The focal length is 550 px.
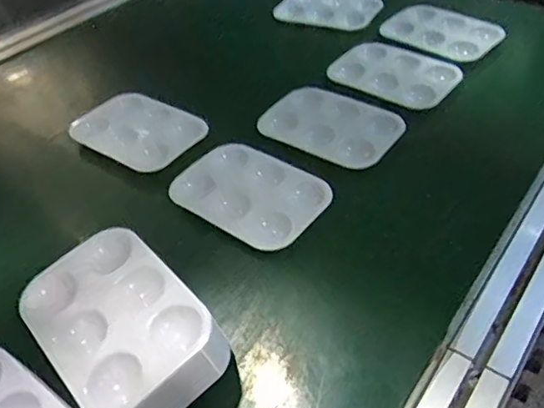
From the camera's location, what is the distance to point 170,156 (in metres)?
0.50

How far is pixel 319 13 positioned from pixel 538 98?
0.30 meters

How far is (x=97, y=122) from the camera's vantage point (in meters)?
0.54

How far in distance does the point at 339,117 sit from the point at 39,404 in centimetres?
33.9

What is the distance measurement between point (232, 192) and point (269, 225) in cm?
5.1

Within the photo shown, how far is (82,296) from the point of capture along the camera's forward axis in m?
0.36

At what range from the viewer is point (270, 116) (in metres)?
0.53

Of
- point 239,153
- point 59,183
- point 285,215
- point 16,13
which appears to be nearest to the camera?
point 285,215

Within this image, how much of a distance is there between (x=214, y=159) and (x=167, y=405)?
217mm

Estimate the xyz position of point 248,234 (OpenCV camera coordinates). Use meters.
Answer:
(-0.018, 0.023, 0.419)

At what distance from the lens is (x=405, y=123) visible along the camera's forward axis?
50.0cm

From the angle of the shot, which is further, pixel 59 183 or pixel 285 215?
pixel 59 183

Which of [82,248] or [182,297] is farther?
[82,248]

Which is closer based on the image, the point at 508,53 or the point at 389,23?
the point at 389,23

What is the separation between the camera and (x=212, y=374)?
358mm

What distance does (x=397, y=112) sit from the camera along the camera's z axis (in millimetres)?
512

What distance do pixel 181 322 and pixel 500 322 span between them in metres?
0.21

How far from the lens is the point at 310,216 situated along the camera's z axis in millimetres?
427

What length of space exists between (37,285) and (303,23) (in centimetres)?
46.4

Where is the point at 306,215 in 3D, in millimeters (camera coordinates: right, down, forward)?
(27, 9, 427)

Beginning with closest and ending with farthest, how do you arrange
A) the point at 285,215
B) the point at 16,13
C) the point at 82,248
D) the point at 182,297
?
the point at 182,297, the point at 82,248, the point at 285,215, the point at 16,13

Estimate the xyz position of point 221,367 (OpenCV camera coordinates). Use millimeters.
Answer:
(-33, 108, 361)

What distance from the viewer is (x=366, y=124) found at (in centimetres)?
50.5
